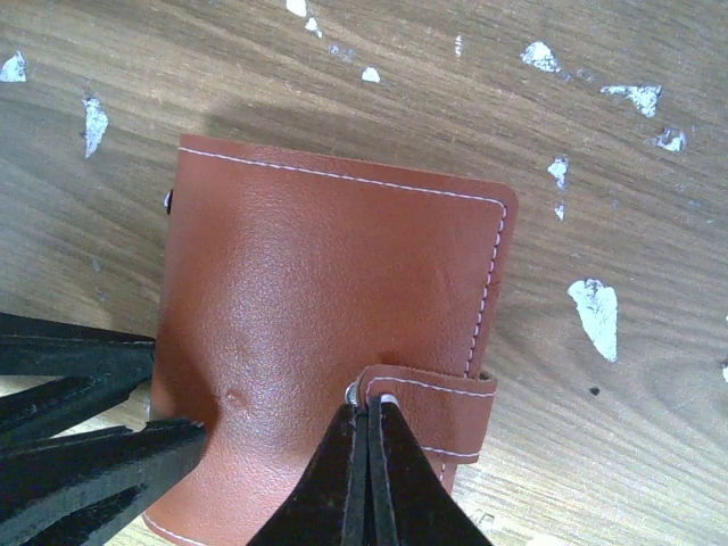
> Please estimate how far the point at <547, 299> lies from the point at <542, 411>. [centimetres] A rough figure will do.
3 centimetres
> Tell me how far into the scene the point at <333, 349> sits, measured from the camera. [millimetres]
99 millimetres
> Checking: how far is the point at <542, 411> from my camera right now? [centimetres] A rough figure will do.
12 centimetres
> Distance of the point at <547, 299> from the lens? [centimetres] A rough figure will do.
11 centimetres
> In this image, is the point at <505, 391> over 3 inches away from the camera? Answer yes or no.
yes
